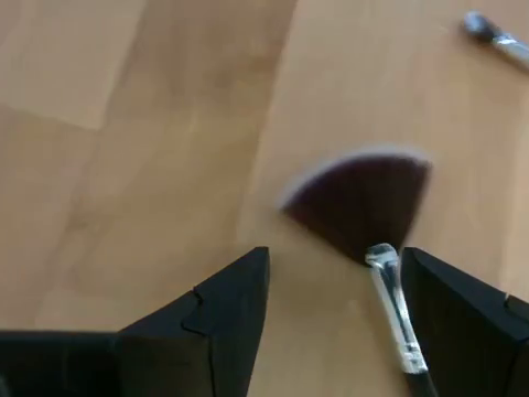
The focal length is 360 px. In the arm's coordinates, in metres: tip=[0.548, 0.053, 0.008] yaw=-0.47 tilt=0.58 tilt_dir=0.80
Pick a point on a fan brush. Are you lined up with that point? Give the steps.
Fan brush: at (369, 215)
Spot straight below the gripper: (323, 264)
Error right in the picture ≈ 0.016 m
Error up in the picture ≈ 0.016 m
Picture right, in the arm's axes = (cos(yaw), sin(yaw)) = (cos(-0.47), sin(-0.47)) = (0.892, -0.453)
Picture up, in the arm's axes = (-sin(yaw), cos(yaw)) = (0.453, 0.892)
Move = error right × picture right + error up × picture up = 0.016 × (0.892, -0.453) + 0.016 × (0.453, 0.892) = (0.022, 0.007) m
Target = tip + move = (0.548, 0.053) + (0.022, 0.007) = (0.570, 0.060) m
Distance to move = √(0.022² + 0.007²) = 0.023 m
Lined up (within 0.02 m)? 0.023 ≥ 0.02, so no
